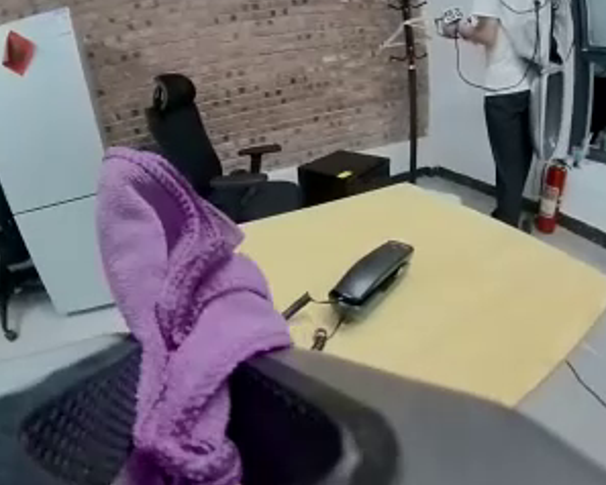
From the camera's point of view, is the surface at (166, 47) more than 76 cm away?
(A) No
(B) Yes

B

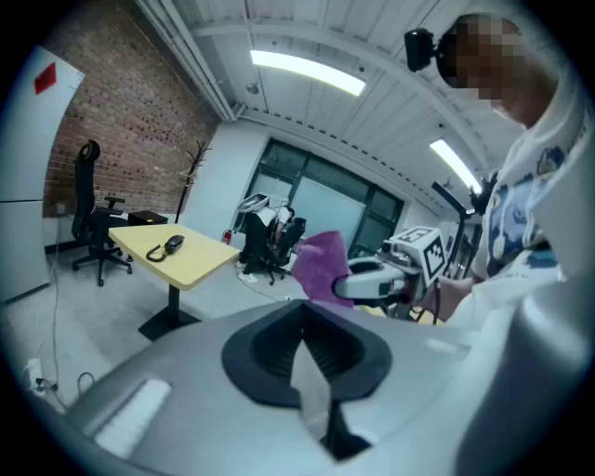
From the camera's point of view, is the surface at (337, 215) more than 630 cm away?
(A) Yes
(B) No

B

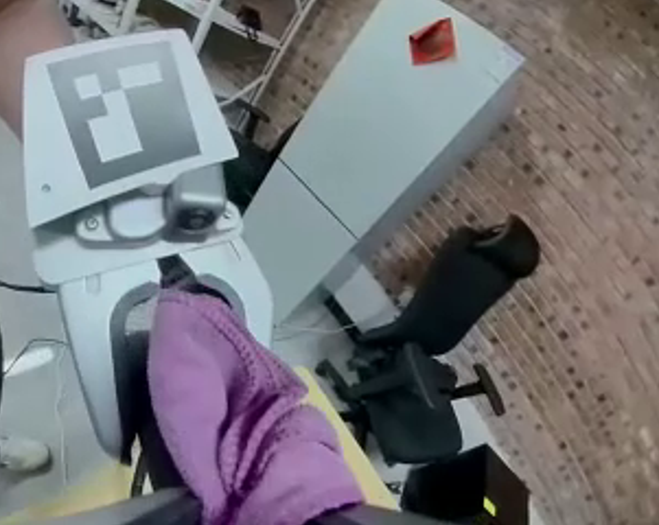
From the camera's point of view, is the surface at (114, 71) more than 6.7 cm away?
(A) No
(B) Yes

B

